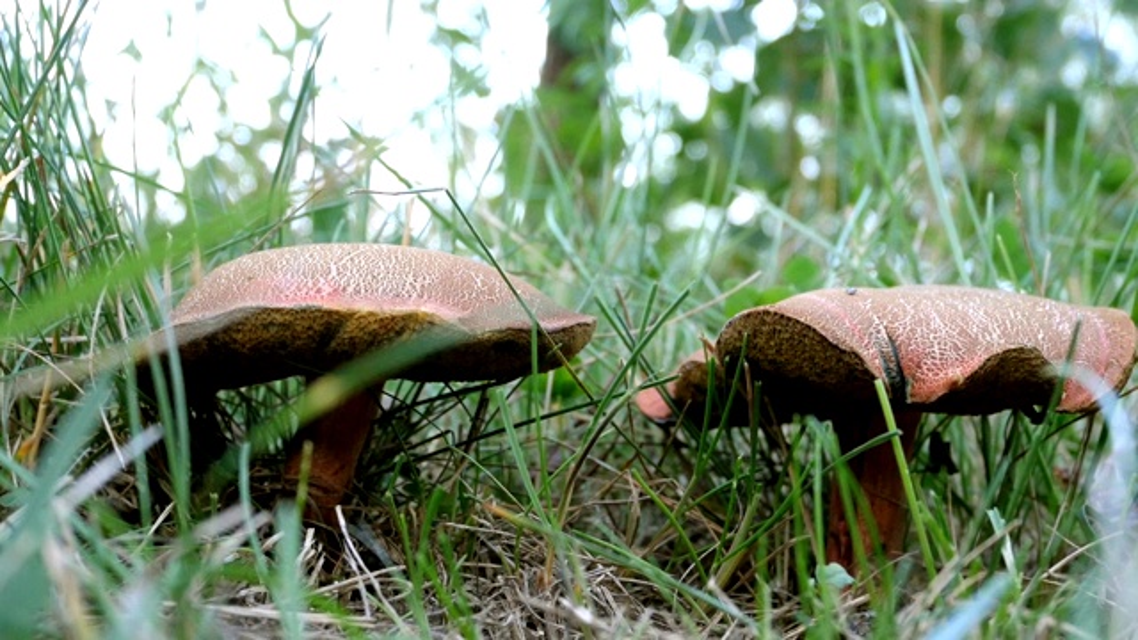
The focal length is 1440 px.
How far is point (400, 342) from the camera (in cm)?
21.5
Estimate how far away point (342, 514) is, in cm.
24.5
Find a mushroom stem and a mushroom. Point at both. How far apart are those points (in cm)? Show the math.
Mushroom stem: at (872, 488), depth ~ 26.0 cm
Mushroom: at (361, 322), depth ~ 21.1 cm
Offset across the image ~ 9.0 cm
Depth offset = 26.0 - 21.1 = 4.9 cm
Distance = sqrt(offset across the image**2 + depth offset**2) = sqrt(9.0**2 + 4.9**2) = 10.2 cm
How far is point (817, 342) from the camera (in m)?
0.224
